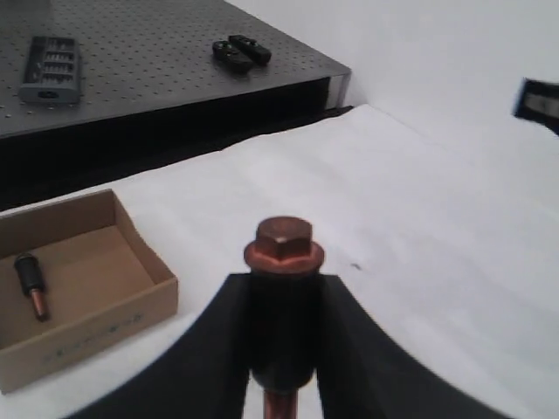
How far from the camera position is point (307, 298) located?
0.344ft

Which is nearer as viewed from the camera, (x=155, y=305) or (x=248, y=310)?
(x=248, y=310)

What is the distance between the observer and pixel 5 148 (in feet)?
1.55

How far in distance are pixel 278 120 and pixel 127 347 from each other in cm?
45.4

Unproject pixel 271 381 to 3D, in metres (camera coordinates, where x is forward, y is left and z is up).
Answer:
(0.111, 0.002, -0.049)

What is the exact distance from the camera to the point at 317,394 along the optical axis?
0.40 meters

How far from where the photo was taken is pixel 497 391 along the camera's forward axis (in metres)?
0.41

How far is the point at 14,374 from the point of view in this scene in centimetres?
33.3

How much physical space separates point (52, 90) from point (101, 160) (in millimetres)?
101

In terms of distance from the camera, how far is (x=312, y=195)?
57.3 centimetres

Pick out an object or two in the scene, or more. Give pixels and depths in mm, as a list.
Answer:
- black sleeve (281,335): 106 mm
- copper bolt (284,247): 103 mm

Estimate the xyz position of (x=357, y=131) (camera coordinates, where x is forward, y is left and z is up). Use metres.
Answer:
(0.725, -0.130, 0.100)

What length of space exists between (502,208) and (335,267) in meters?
0.31

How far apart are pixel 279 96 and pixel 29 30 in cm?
40.4

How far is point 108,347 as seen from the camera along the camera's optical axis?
38.6 centimetres

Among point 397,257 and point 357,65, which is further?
point 357,65

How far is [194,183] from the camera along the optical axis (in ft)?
1.82

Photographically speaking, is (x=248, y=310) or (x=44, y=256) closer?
(x=248, y=310)
